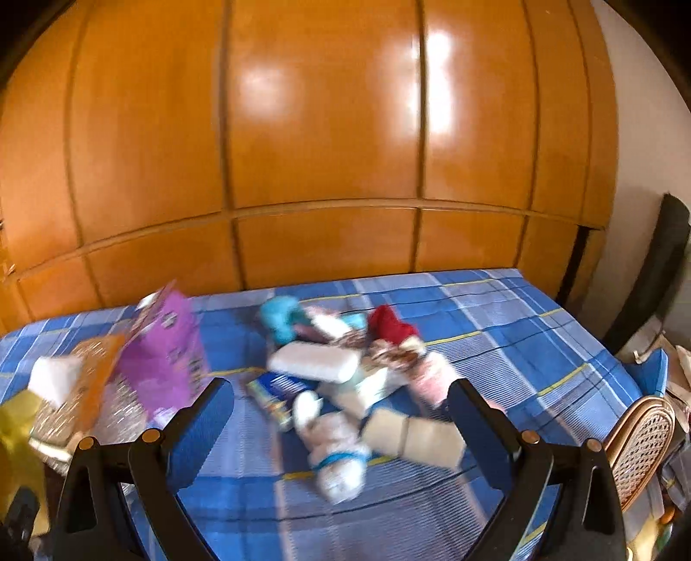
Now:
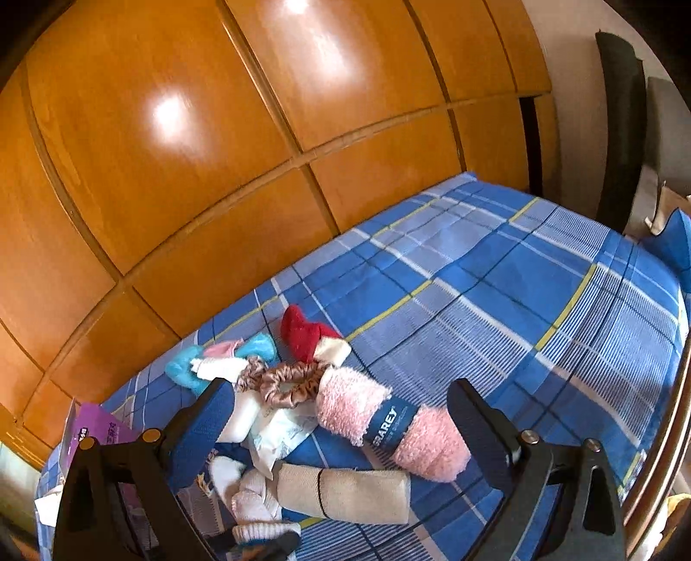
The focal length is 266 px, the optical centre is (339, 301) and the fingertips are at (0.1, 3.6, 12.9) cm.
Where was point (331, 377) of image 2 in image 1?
[434, 358]
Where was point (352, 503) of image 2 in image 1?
[429, 443]
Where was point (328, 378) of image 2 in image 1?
[431, 358]
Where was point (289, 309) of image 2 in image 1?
[383, 307]
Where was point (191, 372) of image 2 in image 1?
[287, 316]
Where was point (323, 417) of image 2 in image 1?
[422, 380]
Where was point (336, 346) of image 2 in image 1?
[417, 345]
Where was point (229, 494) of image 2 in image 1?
[308, 425]
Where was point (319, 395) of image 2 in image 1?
[422, 365]
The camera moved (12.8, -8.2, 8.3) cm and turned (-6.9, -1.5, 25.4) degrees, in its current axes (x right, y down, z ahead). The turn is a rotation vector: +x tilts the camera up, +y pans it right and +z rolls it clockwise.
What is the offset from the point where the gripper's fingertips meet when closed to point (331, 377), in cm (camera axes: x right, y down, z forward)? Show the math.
Match in image 1: (434, 358)
Lens distortion: too large to triangulate
Estimated depth ≈ 19.8 cm
Right of the camera = (x - centre x) × depth / focal length = (331 - 339) × 19.8 / 266 = -0.6 cm
Down from the camera = (y - centre y) × depth / focal length = (377 - 301) × 19.8 / 266 = 5.7 cm
Offset = (right, down, depth) - fingertips = (-0.6, 5.7, 19.8) - (0.1, 3.6, 12.9) = (-0.7, 2.1, 6.9) cm
Between the fingers? no
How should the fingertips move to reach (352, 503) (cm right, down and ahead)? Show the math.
Match in image 1: (429, 443)
Lens distortion: too large to triangulate
Estimated depth ≈ 14.6 cm
Right of the camera ≈ 1.0 cm
Down from the camera ≈ 14.1 cm
Offset = (right, down, depth) - fingertips = (1.0, 14.1, 14.6) - (0.1, 3.6, 12.9) = (0.9, 10.5, 1.7) cm
Between the fingers? no
